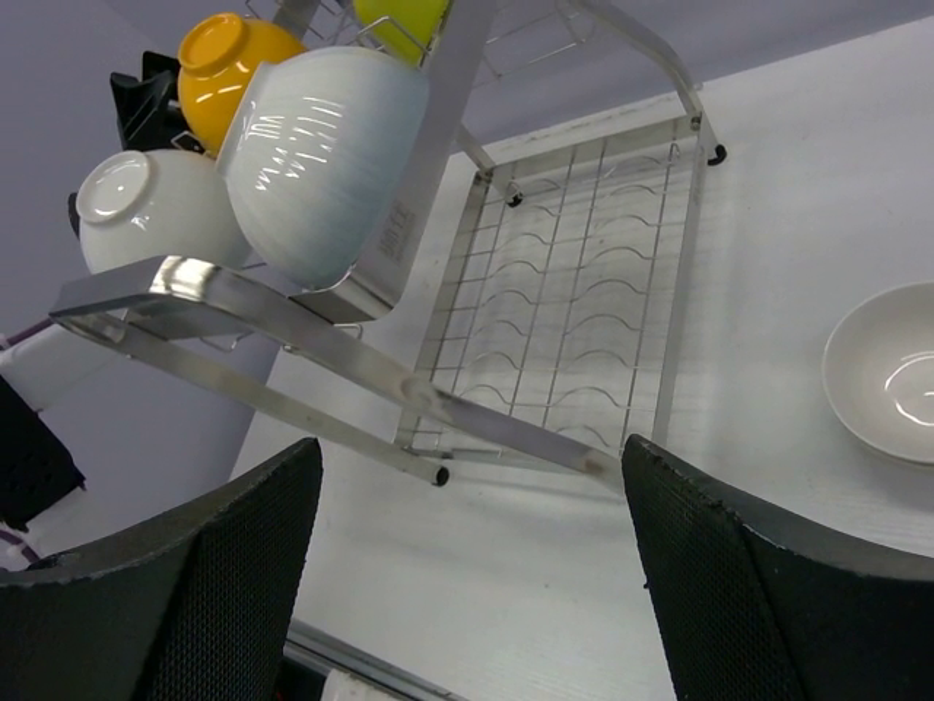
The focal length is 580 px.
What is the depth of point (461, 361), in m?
0.64
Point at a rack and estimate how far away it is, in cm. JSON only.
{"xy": [565, 284], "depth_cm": 59.8}
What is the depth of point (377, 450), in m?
0.57
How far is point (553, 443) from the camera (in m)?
0.38
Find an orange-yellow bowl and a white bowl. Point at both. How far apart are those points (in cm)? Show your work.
Orange-yellow bowl: at (222, 51), depth ≈ 38.1 cm
White bowl: at (880, 349), depth ≈ 39.4 cm
Gap in the image plane ≈ 49.3 cm
Depth gap = 39.4 − 38.1 = 1.3 cm
Straight-line distance = √(gap in the image plane² + depth gap²) = √(49.3² + 1.3²) = 49.3 cm
